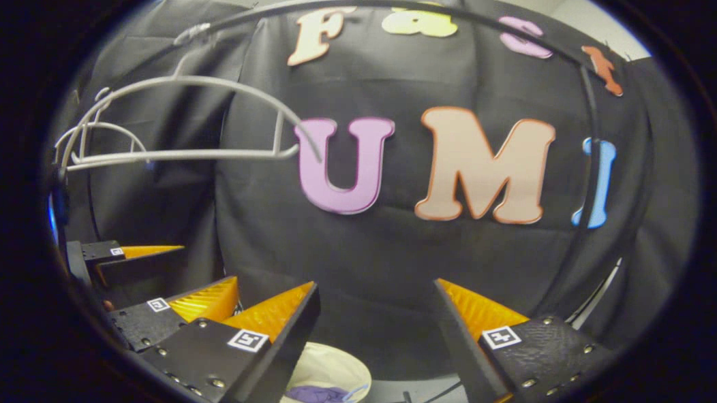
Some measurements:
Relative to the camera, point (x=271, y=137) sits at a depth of 639 millimetres.
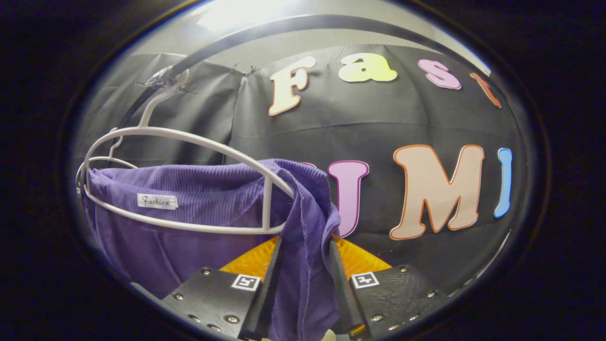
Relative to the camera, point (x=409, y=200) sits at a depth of 327 millimetres.
